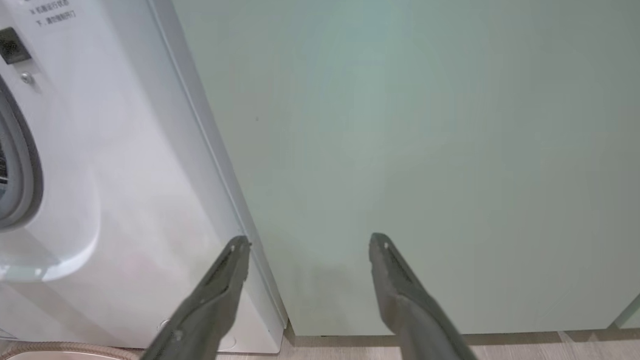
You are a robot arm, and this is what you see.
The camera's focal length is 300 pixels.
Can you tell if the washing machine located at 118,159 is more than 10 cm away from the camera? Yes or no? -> yes
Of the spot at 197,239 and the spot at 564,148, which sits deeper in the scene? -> the spot at 197,239
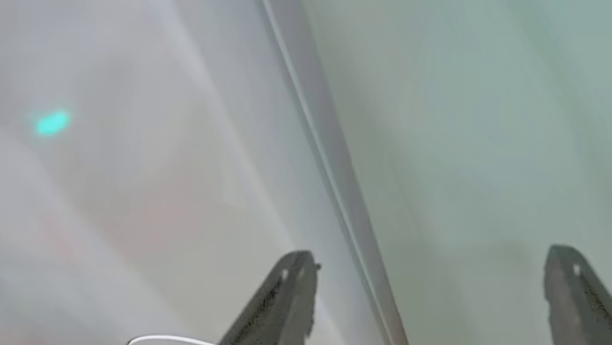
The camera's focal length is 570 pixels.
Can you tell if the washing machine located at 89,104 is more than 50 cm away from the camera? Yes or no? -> no
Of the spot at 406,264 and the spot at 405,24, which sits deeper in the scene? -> the spot at 406,264
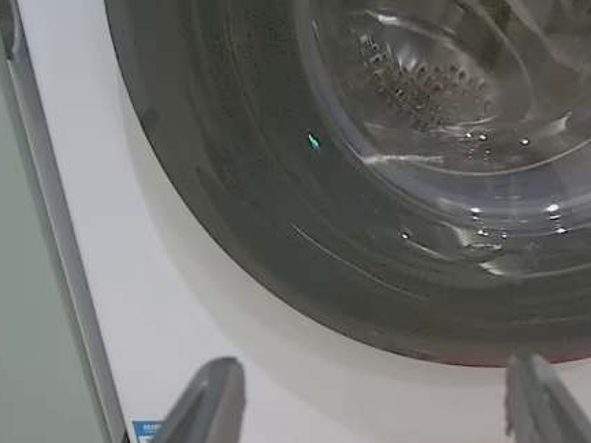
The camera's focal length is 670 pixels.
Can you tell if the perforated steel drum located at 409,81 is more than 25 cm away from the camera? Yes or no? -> yes
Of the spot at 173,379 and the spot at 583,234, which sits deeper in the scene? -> the spot at 173,379
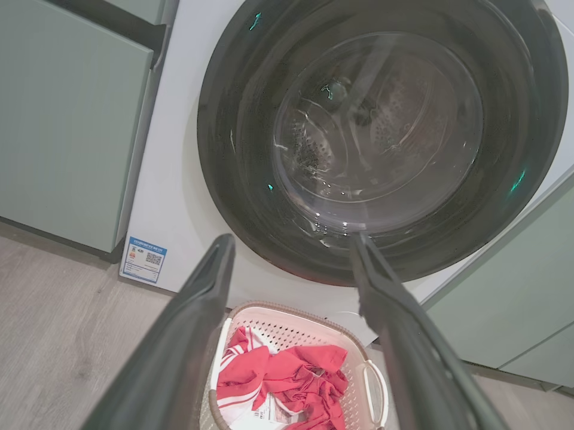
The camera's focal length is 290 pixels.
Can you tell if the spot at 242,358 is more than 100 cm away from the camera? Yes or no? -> no
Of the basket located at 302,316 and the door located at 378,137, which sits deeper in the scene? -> the basket
